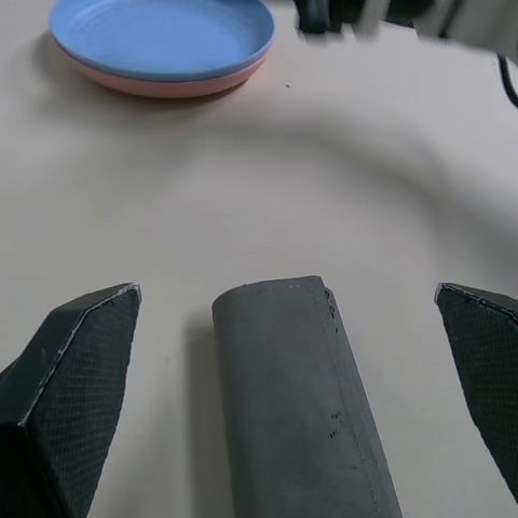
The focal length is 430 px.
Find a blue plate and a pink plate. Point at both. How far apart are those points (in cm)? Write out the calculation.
Blue plate: at (149, 40), depth ≈ 38.5 cm
Pink plate: at (135, 86), depth ≈ 31.6 cm
Gap across the image ≈ 7.1 cm
Depth gap = 38.5 − 31.6 = 6.9 cm
Straight-line distance = √(gap across the image² + depth gap²) = √(7.1² + 6.9²) = 9.9 cm
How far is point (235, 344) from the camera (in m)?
0.183
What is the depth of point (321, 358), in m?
0.178
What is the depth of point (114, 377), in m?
0.084
